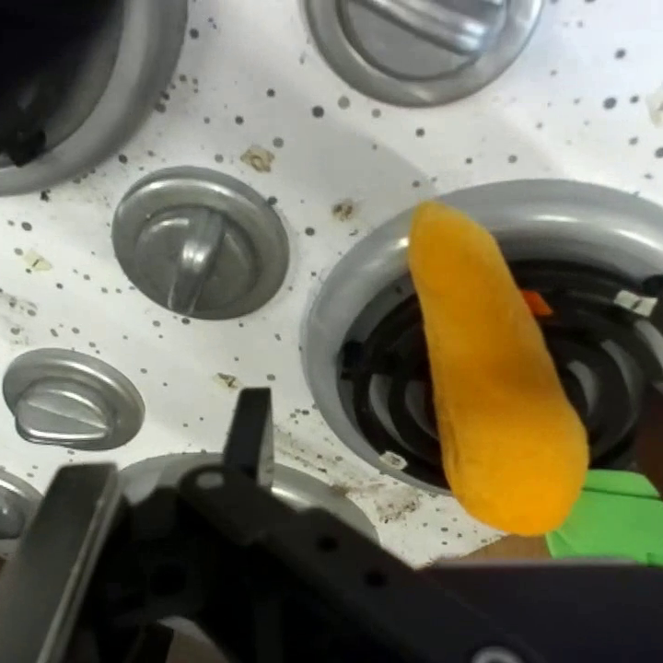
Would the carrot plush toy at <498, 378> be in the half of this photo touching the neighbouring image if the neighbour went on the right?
Yes
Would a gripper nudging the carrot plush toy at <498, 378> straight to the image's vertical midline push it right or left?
Left
